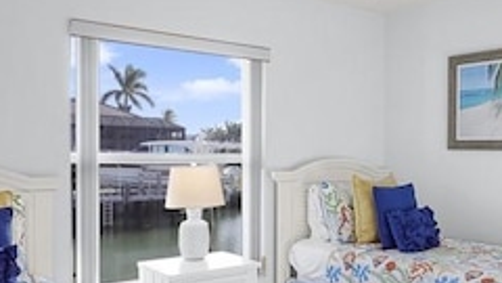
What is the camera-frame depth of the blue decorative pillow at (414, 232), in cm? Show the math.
Edges: (389, 229), (440, 229)
Real size parallel to the image plane ≈ 30.6 cm
Apparent size = 440 − 389 = 51 px
Focal length ≈ 580 px
Depth = focal length × real size ÷ apparent size = 580 × 30.6 ÷ 51 = 348.0 cm
